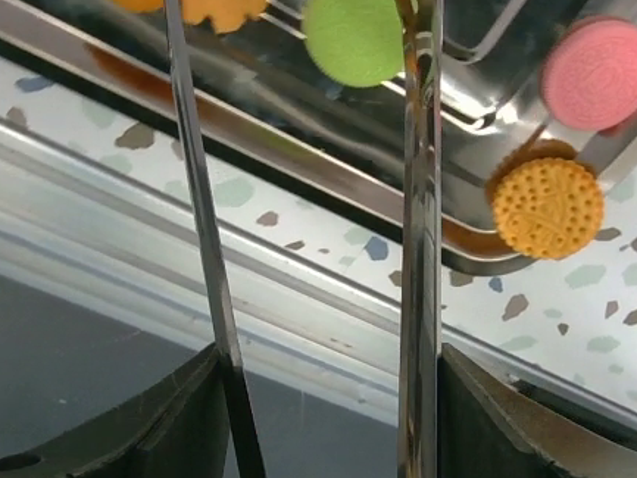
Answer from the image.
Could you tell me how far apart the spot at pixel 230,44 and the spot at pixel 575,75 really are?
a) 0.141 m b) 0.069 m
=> a
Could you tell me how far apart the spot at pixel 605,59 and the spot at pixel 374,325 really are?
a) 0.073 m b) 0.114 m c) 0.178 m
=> c
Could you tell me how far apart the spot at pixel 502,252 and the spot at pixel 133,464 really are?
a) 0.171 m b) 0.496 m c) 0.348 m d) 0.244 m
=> d
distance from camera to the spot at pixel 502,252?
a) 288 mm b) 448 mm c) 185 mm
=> a
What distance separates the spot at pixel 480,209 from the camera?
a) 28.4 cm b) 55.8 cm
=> a
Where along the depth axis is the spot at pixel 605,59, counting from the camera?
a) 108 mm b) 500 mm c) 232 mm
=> c
